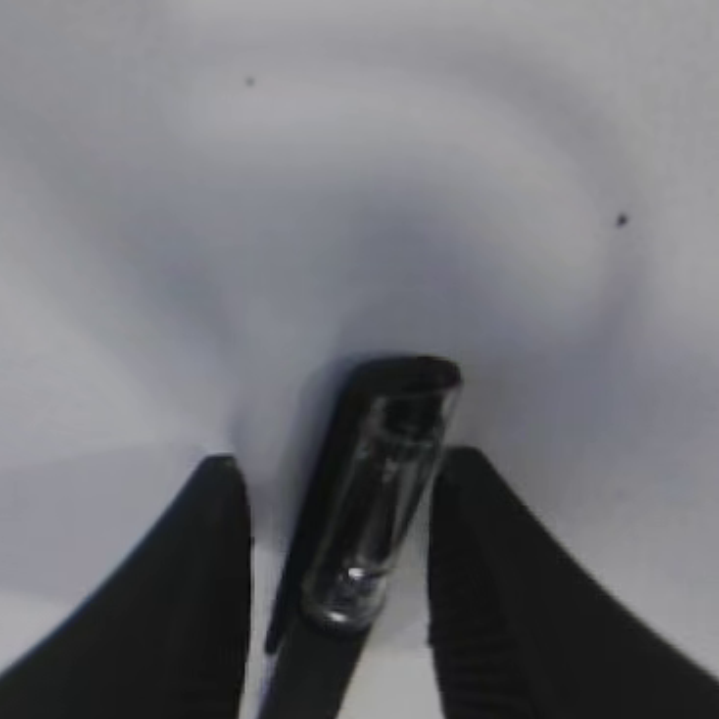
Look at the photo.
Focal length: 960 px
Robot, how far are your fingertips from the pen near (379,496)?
About 0.4 in from the pen near (379,496).

